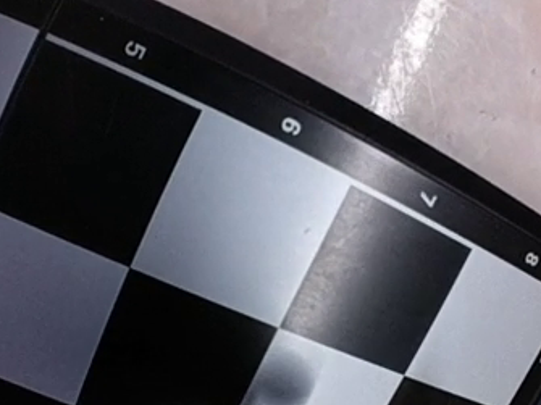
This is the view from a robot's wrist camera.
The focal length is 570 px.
> How far back from the lens is the spot at pixel [123, 63]?
The range from the camera to the spot at pixel [123, 63] is 0.097 m.
> How far does the camera sit from the spot at pixel [46, 233]?
From where the picture was taken, the spot at pixel [46, 233] is about 0.099 m away.
> what depth is the spot at pixel [236, 381] at
Seen from the camera, the spot at pixel [236, 381] lies at a depth of 0.111 m.
> Estimate depth: the spot at pixel [515, 63].
The range from the camera to the spot at pixel [515, 63] is 0.129 m.
> dist the spot at pixel [488, 276] to the spot at pixel [278, 52]?
The spot at pixel [488, 276] and the spot at pixel [278, 52] are 0.066 m apart.
> What depth would a depth sensor at the camera report for the spot at pixel [488, 276]?
The distance between the lens and the spot at pixel [488, 276] is 0.119 m.
> Checking: how far is the spot at pixel [278, 52] from my camera right now?
The estimated depth of the spot at pixel [278, 52] from the camera is 0.118 m.
> Tell me how far into the scene the spot at pixel [351, 365] sits, measured from the camera.
The distance from the camera to the spot at pixel [351, 365] is 0.115 m.
